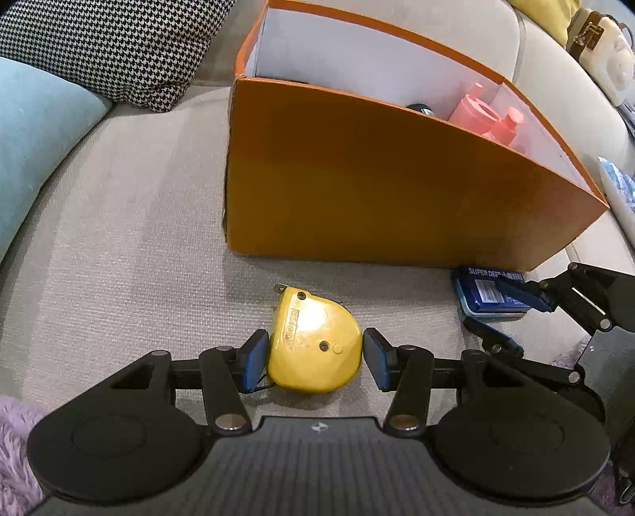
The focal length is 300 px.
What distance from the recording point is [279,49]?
9.28 inches

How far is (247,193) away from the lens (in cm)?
13.9

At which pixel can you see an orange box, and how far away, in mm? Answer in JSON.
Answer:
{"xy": [377, 179], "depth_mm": 136}

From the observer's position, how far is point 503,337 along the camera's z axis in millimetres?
170

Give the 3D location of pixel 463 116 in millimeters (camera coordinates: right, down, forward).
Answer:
(161, -166, 274)

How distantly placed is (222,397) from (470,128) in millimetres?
335

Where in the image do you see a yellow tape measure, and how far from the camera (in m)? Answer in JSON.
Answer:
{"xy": [314, 345], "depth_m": 0.139}

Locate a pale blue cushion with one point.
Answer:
(36, 139)

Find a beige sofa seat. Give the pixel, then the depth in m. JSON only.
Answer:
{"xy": [119, 238], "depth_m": 0.170}

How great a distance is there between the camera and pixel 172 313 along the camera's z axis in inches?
6.21

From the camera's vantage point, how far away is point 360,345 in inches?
5.75

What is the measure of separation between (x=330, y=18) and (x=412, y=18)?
19.3 cm

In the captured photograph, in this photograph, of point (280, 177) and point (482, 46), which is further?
point (482, 46)

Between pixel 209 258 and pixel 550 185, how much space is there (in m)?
0.218

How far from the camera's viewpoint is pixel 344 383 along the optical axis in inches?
5.48

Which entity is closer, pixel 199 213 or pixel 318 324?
pixel 318 324

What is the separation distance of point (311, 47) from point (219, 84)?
5.26 inches

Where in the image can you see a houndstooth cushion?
[99,44]

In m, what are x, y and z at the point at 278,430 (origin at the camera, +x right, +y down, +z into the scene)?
(-0.009, 0.037, 0.061)

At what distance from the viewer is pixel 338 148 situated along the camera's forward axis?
0.119m

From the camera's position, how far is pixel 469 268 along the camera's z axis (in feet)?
0.705
